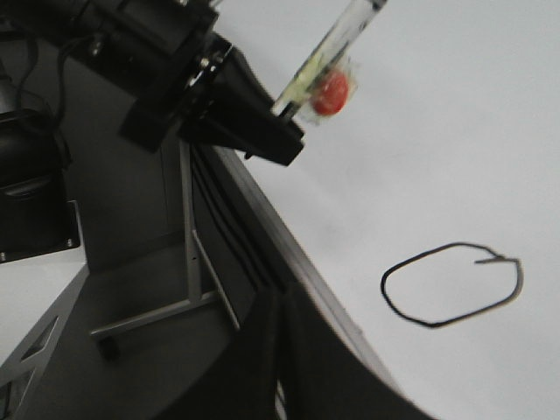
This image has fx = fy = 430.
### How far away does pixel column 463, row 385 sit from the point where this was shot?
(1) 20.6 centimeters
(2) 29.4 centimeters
(2) 29.4 centimeters

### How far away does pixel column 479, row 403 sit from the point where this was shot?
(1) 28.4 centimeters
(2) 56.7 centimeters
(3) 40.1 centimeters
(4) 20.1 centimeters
(1) 28.4 centimeters

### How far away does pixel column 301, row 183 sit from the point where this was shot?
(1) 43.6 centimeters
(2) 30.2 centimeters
(1) 43.6 centimeters

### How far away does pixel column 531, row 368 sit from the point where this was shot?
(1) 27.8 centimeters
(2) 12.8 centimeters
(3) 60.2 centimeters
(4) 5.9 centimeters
(1) 27.8 centimeters

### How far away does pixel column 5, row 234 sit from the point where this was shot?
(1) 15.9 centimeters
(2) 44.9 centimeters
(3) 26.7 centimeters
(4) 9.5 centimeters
(2) 44.9 centimeters

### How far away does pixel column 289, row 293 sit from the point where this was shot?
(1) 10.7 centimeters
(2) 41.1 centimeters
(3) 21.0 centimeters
(1) 10.7 centimeters

